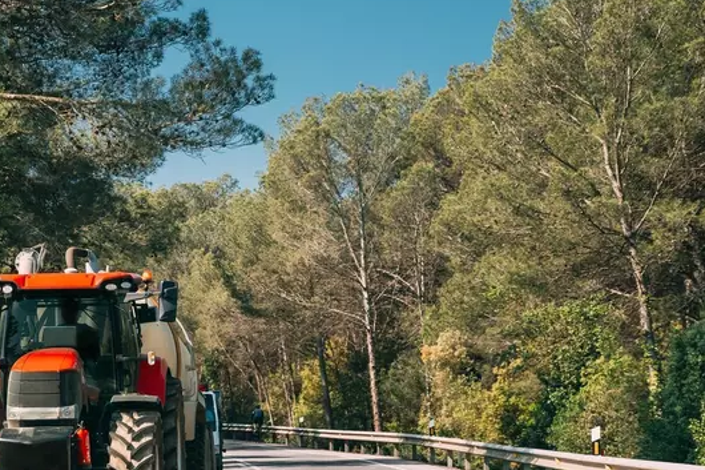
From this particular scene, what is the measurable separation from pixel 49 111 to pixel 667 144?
19.2 m

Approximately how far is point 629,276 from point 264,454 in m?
16.4

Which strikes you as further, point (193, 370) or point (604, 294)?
point (604, 294)

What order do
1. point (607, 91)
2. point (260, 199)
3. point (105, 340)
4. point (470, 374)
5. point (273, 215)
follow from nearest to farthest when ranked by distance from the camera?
point (105, 340) → point (607, 91) → point (470, 374) → point (273, 215) → point (260, 199)

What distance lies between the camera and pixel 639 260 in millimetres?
38069

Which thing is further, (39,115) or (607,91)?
(607,91)

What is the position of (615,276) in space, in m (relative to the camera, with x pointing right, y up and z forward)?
(8.21, -1.32, 40.57)

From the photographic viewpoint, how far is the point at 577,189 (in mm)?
39033

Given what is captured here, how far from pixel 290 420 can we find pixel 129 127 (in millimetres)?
53128

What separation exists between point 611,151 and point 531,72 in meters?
3.78

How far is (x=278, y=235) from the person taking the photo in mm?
60420

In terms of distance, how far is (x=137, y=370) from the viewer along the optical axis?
15.8 metres

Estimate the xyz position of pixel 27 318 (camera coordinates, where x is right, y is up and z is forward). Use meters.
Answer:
(-3.98, -1.02, 15.24)

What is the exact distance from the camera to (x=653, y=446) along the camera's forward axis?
33319mm

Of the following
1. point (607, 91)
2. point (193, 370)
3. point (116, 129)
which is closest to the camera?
point (193, 370)

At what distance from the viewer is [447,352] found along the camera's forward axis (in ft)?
164

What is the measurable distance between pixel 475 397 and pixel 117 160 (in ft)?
69.6

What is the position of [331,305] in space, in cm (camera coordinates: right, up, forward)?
(-102, -347, 6253)

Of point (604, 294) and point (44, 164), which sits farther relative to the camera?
point (604, 294)

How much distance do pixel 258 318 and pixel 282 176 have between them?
1275cm

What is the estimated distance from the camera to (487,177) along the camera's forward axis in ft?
139

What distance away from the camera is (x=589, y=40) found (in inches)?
1547

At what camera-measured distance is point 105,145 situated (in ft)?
93.8
